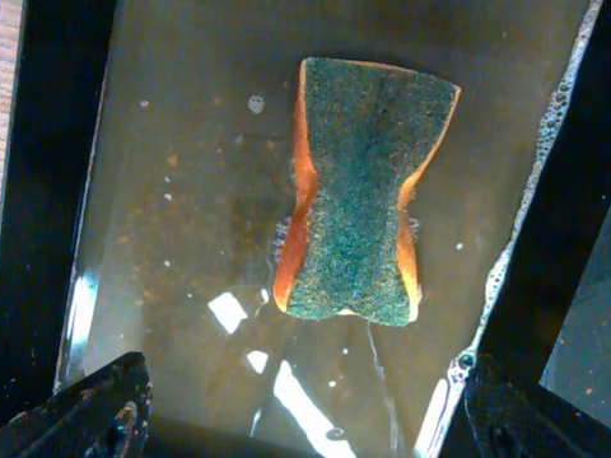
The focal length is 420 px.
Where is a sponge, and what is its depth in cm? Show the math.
Location: (373, 107)
Opposite edges: (349, 314), (381, 64)
Apparent size = sqrt((381 - 349)^2 + (314 - 64)^2) = 252 px
Actual size ≈ 8.4 cm
Distance from the camera = focal length * actual size / apparent size = 420 * 8.4 / 252 = 14.0 cm
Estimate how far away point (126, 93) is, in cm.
15.7
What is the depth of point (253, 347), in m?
0.178
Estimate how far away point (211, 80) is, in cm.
15.6
